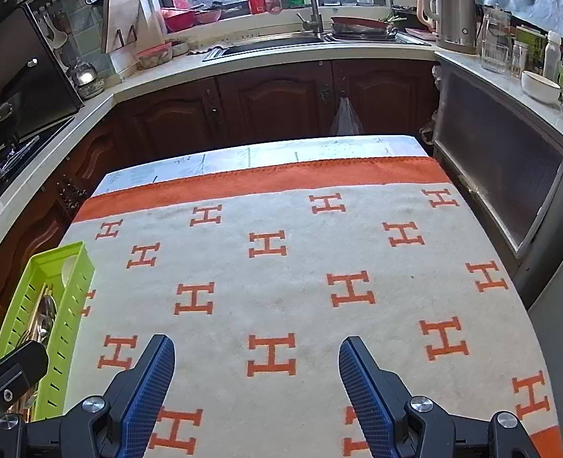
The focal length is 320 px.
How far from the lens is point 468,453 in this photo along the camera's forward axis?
5.8cm

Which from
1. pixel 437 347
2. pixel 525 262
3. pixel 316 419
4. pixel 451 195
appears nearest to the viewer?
pixel 316 419

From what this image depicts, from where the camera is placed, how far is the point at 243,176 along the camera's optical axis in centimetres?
51.7

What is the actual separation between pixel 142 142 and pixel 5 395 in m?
1.083

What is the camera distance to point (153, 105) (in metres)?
0.929

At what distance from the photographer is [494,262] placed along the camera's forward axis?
0.327m

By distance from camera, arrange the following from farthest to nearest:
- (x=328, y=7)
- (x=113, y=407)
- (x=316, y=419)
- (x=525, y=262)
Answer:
(x=328, y=7), (x=525, y=262), (x=316, y=419), (x=113, y=407)

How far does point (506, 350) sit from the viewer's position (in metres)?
0.243

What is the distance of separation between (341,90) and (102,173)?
2.585 feet

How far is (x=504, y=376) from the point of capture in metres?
0.224

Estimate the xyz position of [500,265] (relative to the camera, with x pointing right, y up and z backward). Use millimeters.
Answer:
(277, -37, -323)

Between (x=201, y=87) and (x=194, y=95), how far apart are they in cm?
3.5

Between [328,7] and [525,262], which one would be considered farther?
[328,7]

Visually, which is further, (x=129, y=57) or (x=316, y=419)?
(x=129, y=57)

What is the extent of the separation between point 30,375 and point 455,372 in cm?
32.2

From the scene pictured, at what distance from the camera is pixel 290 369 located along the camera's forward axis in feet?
0.878

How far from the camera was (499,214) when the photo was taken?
667mm

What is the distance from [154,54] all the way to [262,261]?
45.37 inches

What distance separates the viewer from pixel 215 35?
124.1 centimetres

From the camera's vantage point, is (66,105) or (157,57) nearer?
(66,105)

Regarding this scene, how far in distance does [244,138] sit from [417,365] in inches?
36.58

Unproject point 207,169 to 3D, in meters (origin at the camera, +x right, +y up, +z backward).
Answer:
(-0.133, 0.111, -0.559)

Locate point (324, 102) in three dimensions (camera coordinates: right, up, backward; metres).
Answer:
(0.147, 0.418, -0.970)
